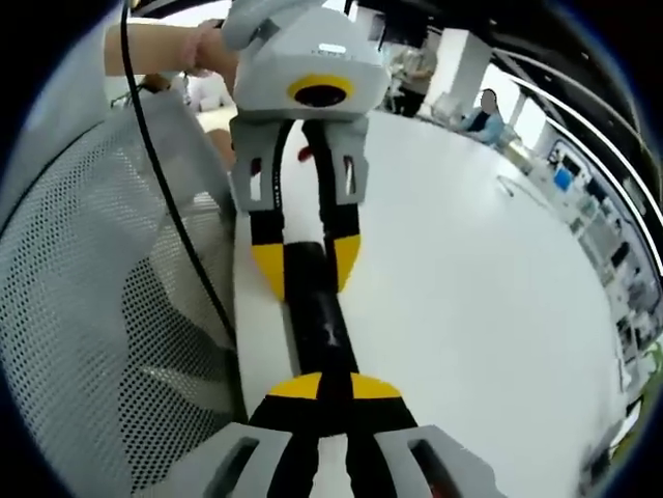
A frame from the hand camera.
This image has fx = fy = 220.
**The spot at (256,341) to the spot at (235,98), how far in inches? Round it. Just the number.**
6

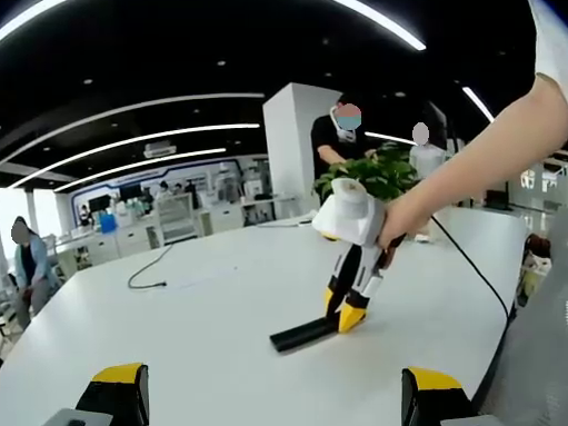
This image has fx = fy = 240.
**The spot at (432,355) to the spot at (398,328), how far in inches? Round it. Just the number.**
3

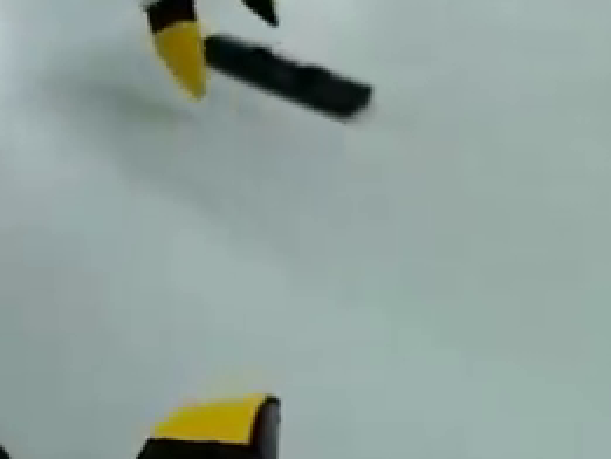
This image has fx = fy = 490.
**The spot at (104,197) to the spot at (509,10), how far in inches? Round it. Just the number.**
19

